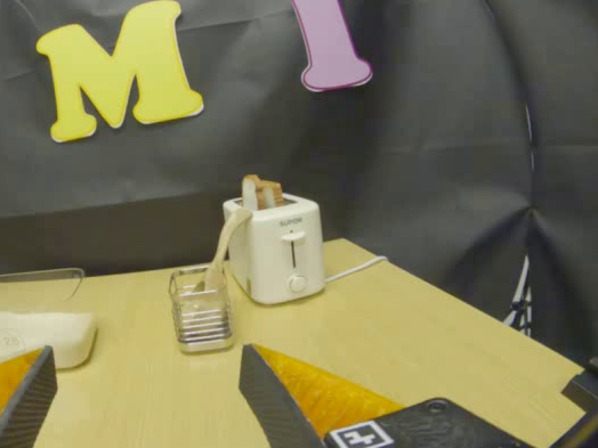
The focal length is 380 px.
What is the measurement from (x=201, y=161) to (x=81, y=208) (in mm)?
284

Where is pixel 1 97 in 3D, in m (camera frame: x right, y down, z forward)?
(-0.651, -0.351, 0.619)

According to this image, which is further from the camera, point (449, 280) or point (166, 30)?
point (449, 280)

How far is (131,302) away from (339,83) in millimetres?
615

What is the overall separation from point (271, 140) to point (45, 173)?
0.494 m

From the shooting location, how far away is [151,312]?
21.92 inches

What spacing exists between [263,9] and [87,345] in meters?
0.754

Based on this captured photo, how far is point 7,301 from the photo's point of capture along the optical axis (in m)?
0.579

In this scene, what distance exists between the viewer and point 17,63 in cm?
61.6

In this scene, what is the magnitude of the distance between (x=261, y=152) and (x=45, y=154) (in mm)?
470

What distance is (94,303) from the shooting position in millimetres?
591

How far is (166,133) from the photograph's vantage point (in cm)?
68.9

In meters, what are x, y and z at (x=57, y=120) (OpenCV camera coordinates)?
(-0.496, -0.263, 0.653)

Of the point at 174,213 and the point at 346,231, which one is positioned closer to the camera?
the point at 174,213

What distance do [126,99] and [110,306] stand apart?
0.467 m

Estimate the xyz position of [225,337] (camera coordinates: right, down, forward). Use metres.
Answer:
(-0.084, 0.163, 0.452)

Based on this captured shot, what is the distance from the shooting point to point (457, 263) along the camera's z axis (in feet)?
2.763

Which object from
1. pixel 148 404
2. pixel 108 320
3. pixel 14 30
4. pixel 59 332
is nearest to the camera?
pixel 148 404

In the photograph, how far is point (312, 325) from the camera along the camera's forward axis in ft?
1.666

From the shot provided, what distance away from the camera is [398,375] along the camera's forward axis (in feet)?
1.239

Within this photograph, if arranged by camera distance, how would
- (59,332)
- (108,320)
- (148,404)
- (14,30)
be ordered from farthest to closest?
(14,30) > (108,320) > (59,332) > (148,404)

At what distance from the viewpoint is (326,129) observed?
744 mm
